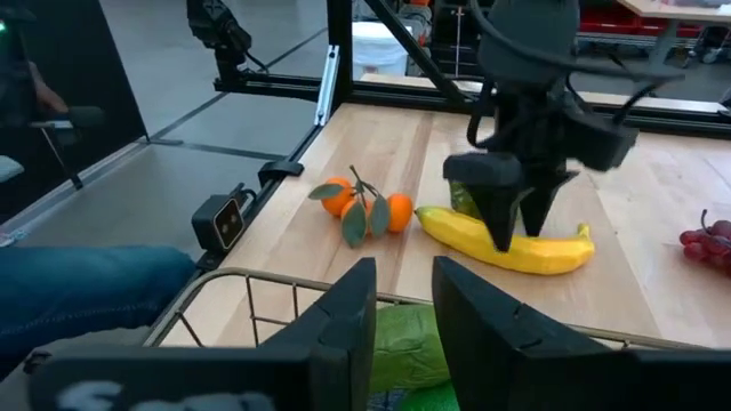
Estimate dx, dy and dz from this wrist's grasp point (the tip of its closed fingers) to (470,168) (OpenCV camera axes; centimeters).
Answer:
(7.1, -4.9, 18.4)

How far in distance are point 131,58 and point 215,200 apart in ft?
13.455

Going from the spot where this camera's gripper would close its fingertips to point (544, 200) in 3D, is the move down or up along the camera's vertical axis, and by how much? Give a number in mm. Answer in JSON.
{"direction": "up", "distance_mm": 25}

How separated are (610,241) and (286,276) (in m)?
0.358

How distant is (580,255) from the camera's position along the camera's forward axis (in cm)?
36.4

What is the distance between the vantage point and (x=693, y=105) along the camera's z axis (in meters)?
0.694

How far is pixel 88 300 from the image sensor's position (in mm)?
606

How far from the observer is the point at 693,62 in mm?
3464

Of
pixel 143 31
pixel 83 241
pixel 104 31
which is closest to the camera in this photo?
pixel 83 241

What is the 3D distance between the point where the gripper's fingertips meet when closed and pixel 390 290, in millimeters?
256

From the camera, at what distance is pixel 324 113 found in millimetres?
652

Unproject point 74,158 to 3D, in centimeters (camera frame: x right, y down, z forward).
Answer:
(-152.0, -25.4, 189.5)

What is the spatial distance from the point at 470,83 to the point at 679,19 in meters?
2.055

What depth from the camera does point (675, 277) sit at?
1.216ft

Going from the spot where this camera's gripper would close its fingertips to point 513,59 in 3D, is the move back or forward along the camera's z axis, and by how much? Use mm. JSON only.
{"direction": "forward", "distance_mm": 138}

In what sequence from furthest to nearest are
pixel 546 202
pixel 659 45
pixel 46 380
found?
pixel 659 45 → pixel 546 202 → pixel 46 380

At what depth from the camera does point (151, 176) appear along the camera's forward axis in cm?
200.6

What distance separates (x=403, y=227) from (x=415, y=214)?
0.086 feet

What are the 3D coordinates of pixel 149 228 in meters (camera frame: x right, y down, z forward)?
(-0.992, 0.099, 1.664)

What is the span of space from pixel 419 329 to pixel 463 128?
53.1cm

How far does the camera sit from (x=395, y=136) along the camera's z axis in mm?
612

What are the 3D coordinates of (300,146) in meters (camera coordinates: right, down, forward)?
(-0.105, -0.095, 0.584)

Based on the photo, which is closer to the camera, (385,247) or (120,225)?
(385,247)

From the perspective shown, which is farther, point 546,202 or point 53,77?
point 53,77

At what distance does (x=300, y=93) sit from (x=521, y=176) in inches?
21.62

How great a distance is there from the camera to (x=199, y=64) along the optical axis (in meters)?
3.530

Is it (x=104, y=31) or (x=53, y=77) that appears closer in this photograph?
(x=53, y=77)
